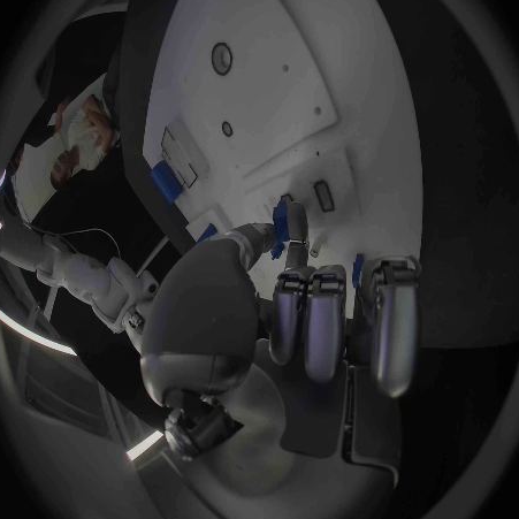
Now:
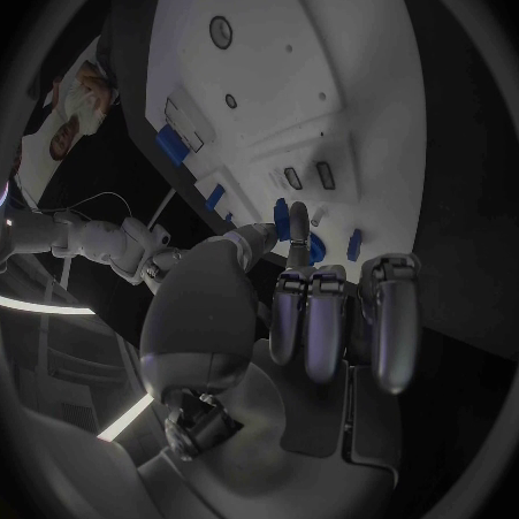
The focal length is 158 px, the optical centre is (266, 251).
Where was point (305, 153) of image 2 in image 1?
[302, 175]
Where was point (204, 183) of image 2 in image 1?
[195, 225]
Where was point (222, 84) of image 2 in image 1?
[220, 113]
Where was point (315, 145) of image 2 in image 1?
[312, 164]
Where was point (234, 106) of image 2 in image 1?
[230, 134]
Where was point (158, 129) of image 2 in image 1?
[152, 165]
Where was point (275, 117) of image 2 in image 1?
[271, 140]
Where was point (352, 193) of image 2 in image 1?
[353, 211]
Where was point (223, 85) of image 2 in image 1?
[221, 114]
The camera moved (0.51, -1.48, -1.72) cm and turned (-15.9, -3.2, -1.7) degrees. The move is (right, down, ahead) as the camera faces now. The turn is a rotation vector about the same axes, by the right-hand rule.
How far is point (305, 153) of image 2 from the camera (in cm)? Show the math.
In image 1: (302, 175)
Lens distortion: too large to triangulate
Depth ≈ 11.8 cm
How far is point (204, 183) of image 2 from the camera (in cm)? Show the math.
In image 1: (195, 225)
Lens distortion: too large to triangulate
Depth ≈ 28.6 cm
